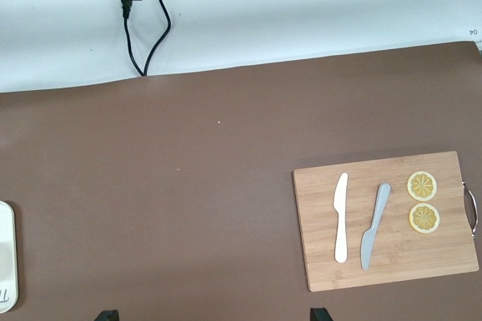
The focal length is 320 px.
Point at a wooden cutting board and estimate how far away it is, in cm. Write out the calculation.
Position in the image: (405, 253)
Opposite edges: (301, 231), (465, 210)
Size in pixels = sqrt((465 - 301)**2 + (231 - 210)**2) = 165 px
Real size ~ 32.3 cm
Depth = focal length * real size / size in pixels = 320 * 32.3 / 165 = 62.6 cm
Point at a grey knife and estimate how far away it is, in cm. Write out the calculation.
Position in the image: (383, 192)
Opposite edges: (361, 265), (385, 182)
Size in pixels = sqrt((385 - 361)**2 + (265 - 182)**2) = 86 px
Real size ~ 16.6 cm
Depth = focal length * real size / size in pixels = 320 * 16.6 / 86 = 61.8 cm
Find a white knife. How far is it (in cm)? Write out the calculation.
Position in the image: (340, 248)
Opposite edges: (339, 262), (340, 176)
Size in pixels = sqrt((340 - 339)**2 + (262 - 176)**2) = 86 px
Real size ~ 16.6 cm
Depth = focal length * real size / size in pixels = 320 * 16.6 / 86 = 61.8 cm
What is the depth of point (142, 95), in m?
0.670
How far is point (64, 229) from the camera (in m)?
0.642
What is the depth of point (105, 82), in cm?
67.4
